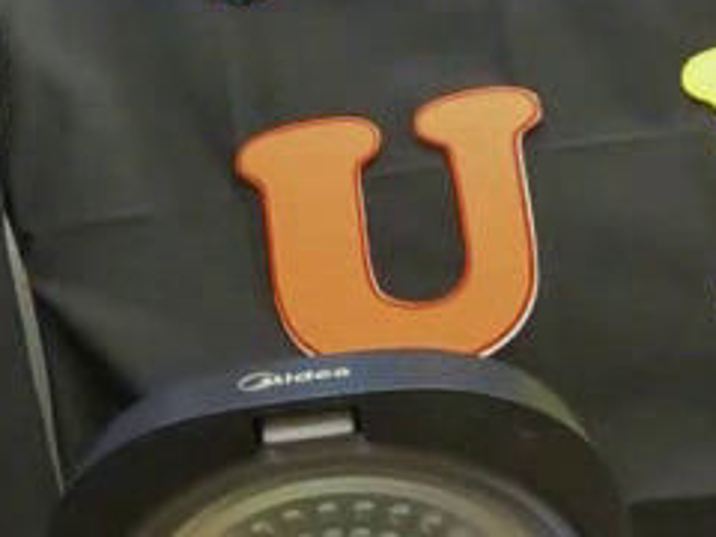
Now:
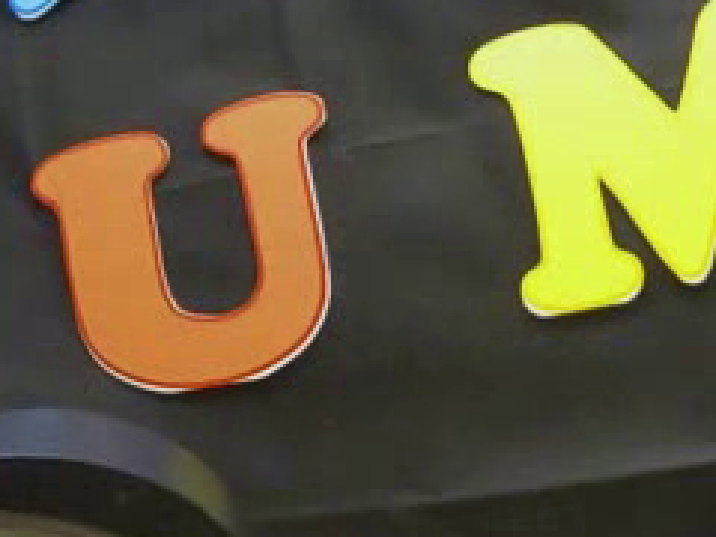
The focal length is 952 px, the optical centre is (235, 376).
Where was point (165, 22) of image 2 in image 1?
[378, 11]
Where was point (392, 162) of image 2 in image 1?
[603, 163]
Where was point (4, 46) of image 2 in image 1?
[212, 23]
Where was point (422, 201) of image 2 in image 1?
[631, 203]
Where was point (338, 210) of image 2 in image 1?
[548, 206]
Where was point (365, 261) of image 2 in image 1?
[573, 257]
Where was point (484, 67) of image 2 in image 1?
[696, 76]
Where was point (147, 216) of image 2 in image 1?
[355, 200]
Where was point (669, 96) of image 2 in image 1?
out of view
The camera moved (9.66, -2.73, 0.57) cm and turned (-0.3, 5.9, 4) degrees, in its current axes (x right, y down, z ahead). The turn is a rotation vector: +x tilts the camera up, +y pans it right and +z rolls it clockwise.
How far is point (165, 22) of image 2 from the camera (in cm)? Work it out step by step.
Match in image 1: (378, 11)
Lens distortion: too large to triangulate
Depth ≈ 86.8 cm
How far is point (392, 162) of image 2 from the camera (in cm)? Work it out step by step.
Match in image 1: (603, 163)
Lens distortion: too large to triangulate
Depth ≈ 79.5 cm
